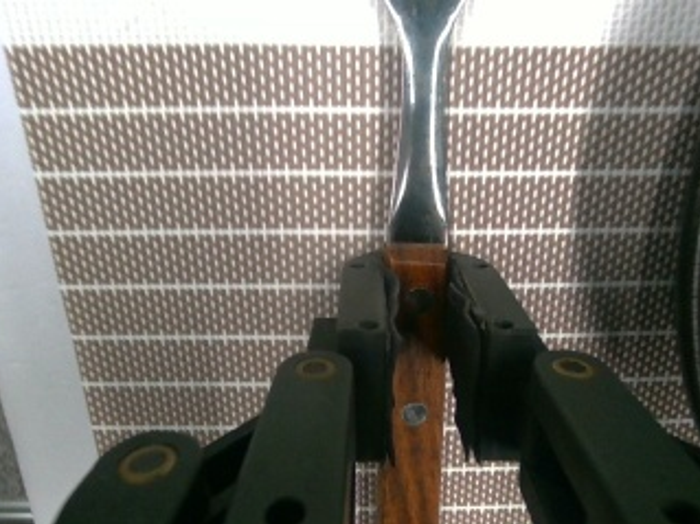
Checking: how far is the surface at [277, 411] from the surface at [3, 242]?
8.6 cm
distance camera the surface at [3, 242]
10.9 cm
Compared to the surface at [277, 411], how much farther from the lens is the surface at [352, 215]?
4.2 cm
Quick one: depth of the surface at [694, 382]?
9.1 cm
